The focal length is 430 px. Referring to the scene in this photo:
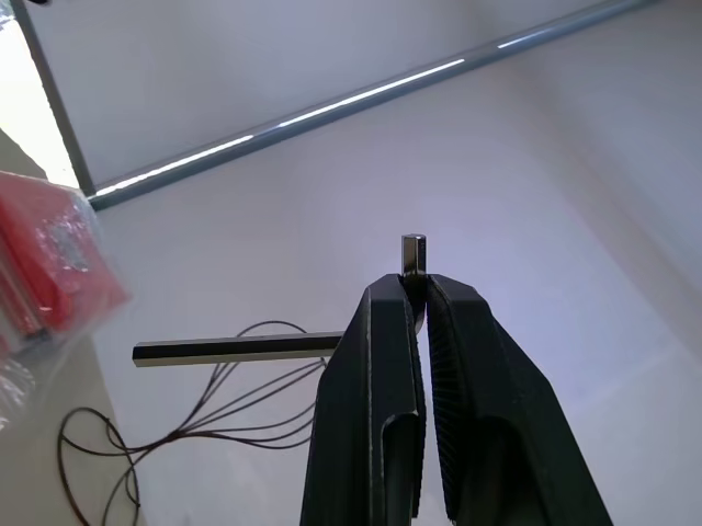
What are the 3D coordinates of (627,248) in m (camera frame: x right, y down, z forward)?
(0.564, -0.026, 0.861)

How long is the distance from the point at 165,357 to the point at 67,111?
3.135 feet

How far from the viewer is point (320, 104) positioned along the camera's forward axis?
948mm

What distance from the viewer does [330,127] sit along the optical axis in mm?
937

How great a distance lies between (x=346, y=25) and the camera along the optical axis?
3.166ft

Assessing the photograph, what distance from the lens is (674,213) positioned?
892 millimetres

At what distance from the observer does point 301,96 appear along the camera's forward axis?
94.4 cm

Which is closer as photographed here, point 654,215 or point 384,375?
point 384,375

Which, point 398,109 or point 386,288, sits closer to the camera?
point 386,288

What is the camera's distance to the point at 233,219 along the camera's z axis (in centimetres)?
84.0

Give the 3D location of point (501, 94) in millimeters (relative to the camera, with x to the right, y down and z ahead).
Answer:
(358, -383, 992)

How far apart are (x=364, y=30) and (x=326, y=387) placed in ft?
3.47

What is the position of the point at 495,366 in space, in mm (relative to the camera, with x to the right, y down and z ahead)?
(23, 16, 67)

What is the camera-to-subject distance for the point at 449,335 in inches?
2.97

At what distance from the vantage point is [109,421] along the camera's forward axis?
54.9 cm

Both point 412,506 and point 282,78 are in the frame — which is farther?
point 282,78

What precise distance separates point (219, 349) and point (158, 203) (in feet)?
2.68

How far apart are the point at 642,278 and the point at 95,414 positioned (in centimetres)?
95.1

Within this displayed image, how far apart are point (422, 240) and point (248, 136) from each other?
0.87m

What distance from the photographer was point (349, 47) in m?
0.97

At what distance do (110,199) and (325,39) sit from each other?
568 mm
